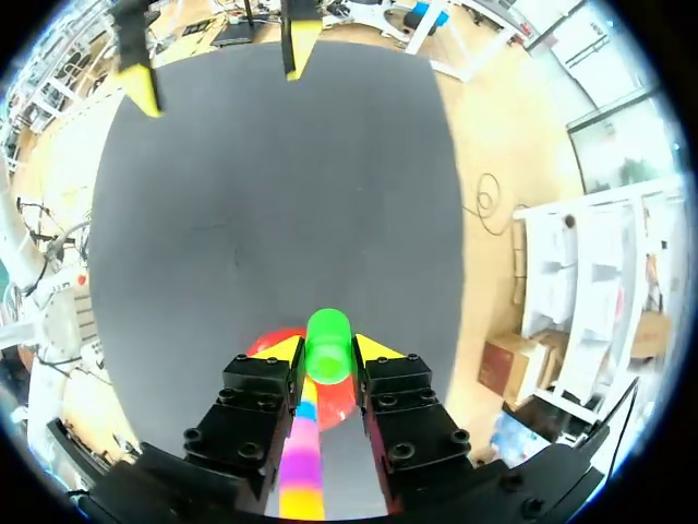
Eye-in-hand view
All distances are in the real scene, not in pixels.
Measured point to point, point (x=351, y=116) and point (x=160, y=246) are 0.347 m apart.
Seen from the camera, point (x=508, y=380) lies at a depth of 0.889 m.
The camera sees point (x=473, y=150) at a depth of 1.129 m.
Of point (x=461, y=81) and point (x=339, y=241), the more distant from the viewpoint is point (x=461, y=81).
